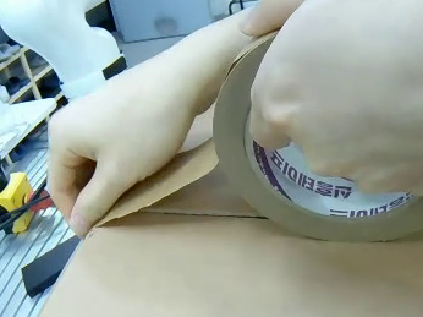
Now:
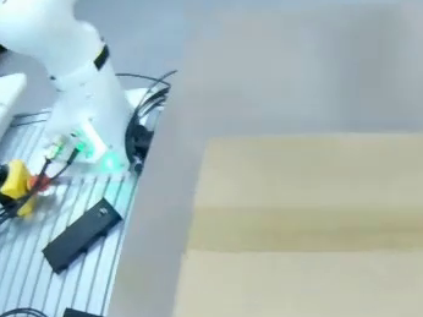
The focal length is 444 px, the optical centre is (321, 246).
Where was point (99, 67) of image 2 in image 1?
[108, 77]
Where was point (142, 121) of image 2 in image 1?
hidden
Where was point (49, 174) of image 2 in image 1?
[48, 191]
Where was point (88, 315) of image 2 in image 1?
out of view
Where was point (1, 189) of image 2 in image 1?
out of view
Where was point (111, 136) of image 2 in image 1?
hidden
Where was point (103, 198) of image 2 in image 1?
hidden
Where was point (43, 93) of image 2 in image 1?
hidden
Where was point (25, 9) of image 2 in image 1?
out of view
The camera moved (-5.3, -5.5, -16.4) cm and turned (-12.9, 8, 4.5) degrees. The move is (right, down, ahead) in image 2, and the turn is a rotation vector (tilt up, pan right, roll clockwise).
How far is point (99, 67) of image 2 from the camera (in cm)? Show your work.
Match in image 1: (108, 77)
Lens distortion: too large to triangulate
Depth ≈ 65.5 cm
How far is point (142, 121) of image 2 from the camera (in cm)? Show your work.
Match in image 1: hidden, so can't triangulate
Depth ≈ 80.8 cm
